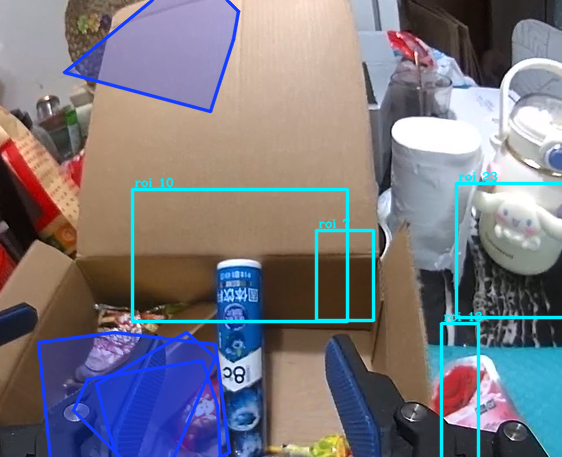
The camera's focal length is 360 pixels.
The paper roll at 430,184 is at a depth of 0.27 metres.
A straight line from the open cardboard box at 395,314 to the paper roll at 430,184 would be 0.14 metres long.
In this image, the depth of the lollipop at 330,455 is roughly 0.18 metres.
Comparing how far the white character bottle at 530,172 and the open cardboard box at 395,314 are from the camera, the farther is the white character bottle.
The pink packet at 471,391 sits 0.21 metres from the camera.
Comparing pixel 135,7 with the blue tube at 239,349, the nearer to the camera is the blue tube at 239,349.
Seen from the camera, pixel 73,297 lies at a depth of 0.25 metres.
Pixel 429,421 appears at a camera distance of 0.07 metres.
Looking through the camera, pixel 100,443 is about 0.06 metres away.
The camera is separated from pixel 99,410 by 0.07 metres.
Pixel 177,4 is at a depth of 0.28 metres.
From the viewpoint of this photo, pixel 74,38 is 0.38 metres away.
